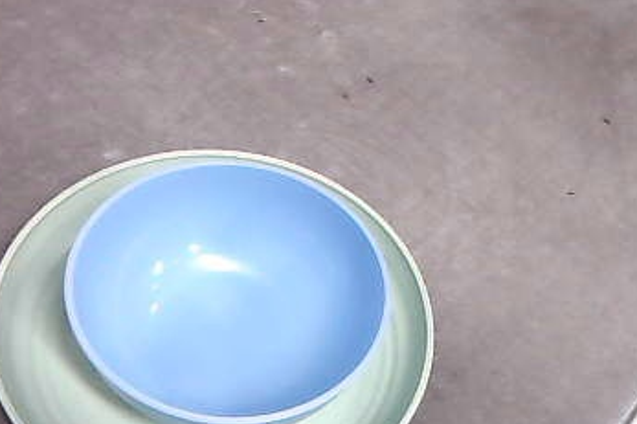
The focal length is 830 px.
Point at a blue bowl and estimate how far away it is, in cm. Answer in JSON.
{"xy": [226, 285], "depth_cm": 41.7}
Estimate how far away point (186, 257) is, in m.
0.42
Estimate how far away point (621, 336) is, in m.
0.47
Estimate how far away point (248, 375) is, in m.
0.39
